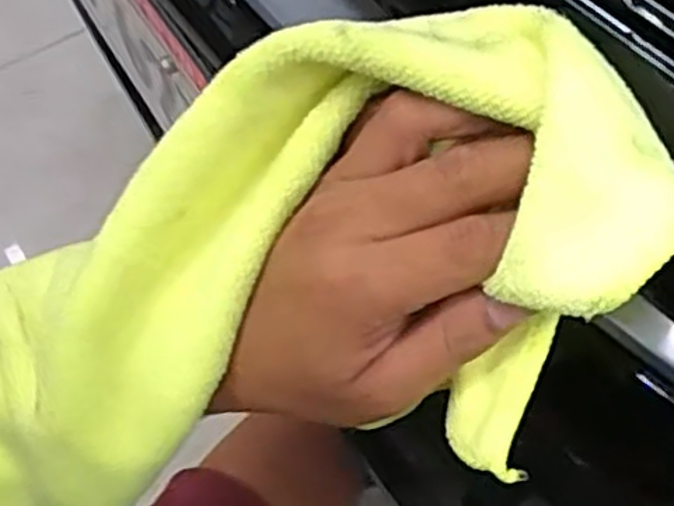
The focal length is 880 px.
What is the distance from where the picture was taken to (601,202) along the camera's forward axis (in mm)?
231

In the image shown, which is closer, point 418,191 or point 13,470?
point 418,191

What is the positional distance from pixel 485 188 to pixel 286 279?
0.070 metres

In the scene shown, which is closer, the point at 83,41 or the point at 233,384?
the point at 233,384

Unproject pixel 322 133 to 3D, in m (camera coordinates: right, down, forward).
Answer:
(-0.004, -0.039, 0.294)

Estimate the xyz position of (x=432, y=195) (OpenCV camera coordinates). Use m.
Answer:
(0.028, -0.017, 0.263)

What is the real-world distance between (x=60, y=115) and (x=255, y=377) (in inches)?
57.60

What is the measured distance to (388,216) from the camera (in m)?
0.269

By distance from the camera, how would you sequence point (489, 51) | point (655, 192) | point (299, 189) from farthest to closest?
1. point (299, 189)
2. point (489, 51)
3. point (655, 192)

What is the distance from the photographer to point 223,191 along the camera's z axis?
30.4 centimetres

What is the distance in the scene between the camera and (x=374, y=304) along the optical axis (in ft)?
0.870

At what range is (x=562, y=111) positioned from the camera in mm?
241

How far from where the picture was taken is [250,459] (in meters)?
0.696

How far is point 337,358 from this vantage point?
0.277 m

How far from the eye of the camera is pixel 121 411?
0.320 m

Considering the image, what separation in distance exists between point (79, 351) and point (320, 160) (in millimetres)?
112

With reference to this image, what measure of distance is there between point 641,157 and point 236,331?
143 mm

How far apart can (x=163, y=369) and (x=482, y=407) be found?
0.373 ft

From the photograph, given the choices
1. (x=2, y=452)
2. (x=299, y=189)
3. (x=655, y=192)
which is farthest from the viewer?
(x=2, y=452)

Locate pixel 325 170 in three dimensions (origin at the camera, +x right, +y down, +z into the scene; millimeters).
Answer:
(-3, -27, 294)

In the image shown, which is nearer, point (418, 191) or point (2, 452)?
point (418, 191)

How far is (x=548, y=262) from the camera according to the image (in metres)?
0.240
